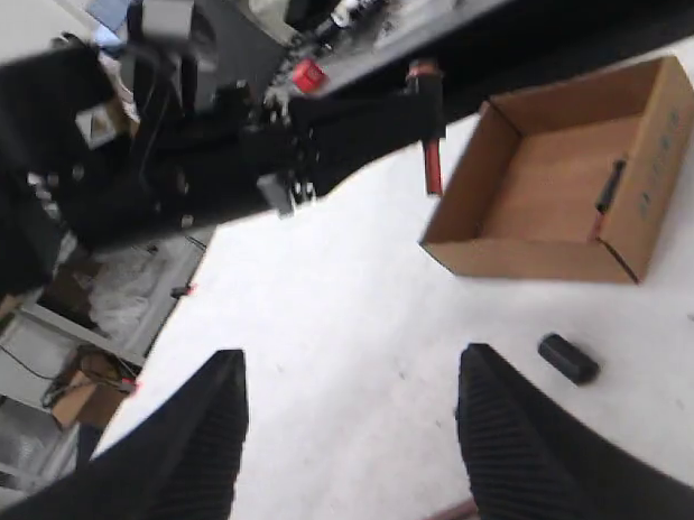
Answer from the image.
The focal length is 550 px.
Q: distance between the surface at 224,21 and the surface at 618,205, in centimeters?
Approx. 153 cm.
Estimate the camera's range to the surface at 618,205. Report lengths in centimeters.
Approx. 31 cm.
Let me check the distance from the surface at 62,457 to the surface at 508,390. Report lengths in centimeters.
Approx. 293 cm.
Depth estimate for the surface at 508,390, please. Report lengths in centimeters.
Approx. 10 cm.
